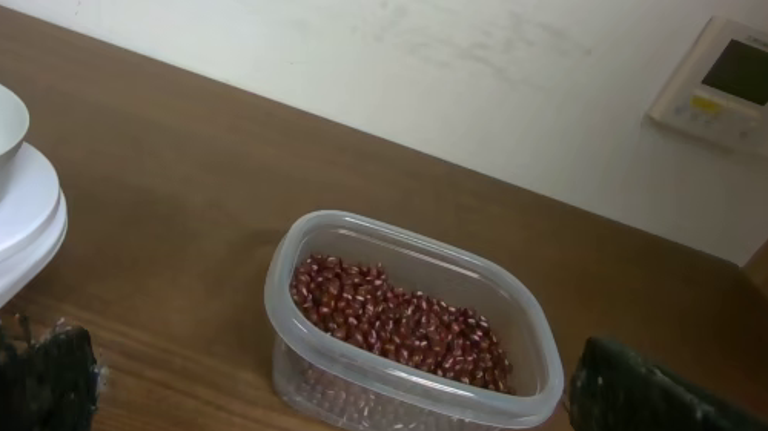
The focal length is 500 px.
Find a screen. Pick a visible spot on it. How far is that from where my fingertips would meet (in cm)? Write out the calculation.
Where the fingertips would meet: pixel (340, 356), depth ≈ 9.5 cm
Screen: pixel (742, 72), depth ≈ 54.5 cm
Forward = object depth - fingertip depth = 54.5 - 9.5 = 45.0 cm
Right of the fingertips ≈ 44.3 cm
Down from the fingertips ≈ -14.7 cm
Straight-line distance = √(forward² + right² + down²) = √(45.0² + 44.3² + (-14.7)²) = 64.8 cm
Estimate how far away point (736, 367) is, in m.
0.455
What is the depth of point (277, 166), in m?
0.491
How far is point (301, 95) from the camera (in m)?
0.621
